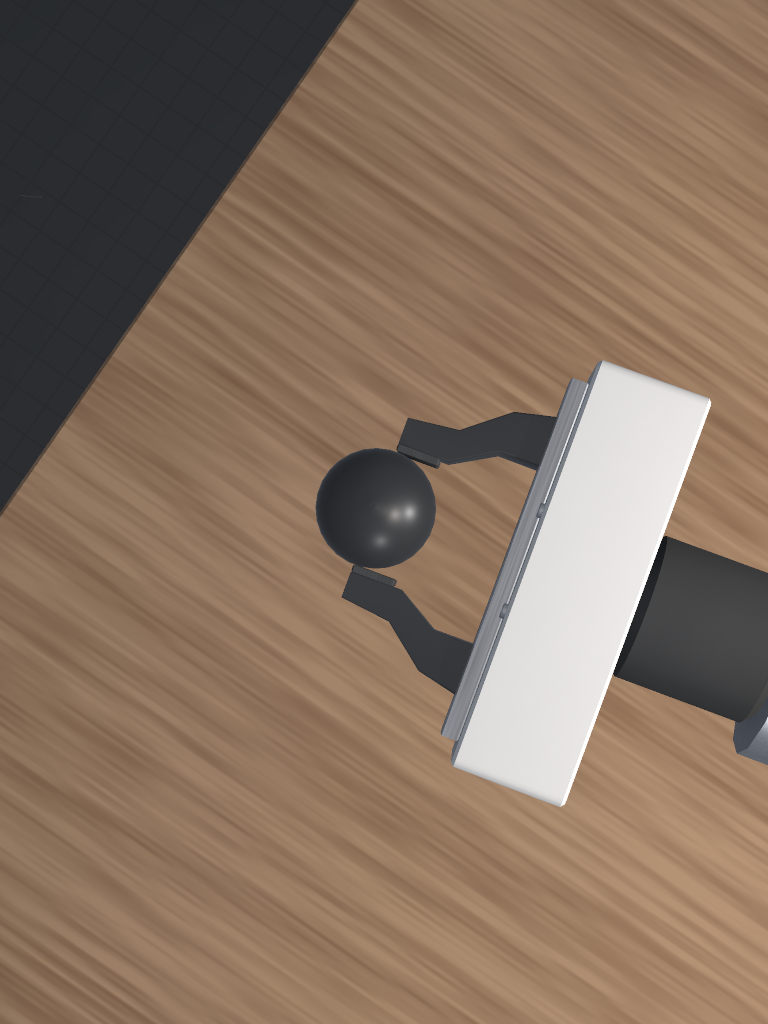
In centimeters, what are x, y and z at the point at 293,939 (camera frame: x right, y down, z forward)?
(-4.5, 21.5, 82.4)

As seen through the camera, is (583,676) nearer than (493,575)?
Yes

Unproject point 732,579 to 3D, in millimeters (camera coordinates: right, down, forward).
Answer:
(110, 21, 518)

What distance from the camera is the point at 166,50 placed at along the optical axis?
1.583m

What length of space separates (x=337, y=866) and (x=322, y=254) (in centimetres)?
31.1

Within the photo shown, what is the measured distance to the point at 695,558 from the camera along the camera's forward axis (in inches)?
20.53

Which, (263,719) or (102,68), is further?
(102,68)

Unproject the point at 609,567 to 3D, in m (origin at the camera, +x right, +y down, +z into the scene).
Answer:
(0.071, 0.017, 0.514)

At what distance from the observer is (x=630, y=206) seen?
84.1 cm

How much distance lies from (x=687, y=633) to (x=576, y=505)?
53mm

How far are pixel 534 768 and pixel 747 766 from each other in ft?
1.141

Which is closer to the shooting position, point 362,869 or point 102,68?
point 362,869

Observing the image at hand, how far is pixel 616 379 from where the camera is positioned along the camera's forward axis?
51.6cm

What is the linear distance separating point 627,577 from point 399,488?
77 mm

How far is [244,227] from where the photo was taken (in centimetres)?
84.0

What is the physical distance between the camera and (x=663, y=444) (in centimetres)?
51.5

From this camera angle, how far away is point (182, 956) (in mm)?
823

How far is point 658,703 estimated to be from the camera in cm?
82.9

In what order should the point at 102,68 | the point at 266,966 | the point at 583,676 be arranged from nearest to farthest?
the point at 583,676 < the point at 266,966 < the point at 102,68

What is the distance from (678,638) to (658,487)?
0.048 meters

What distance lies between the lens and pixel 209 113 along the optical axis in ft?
5.184

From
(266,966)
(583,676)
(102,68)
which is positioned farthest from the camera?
(102,68)

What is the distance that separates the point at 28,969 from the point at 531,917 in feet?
0.833
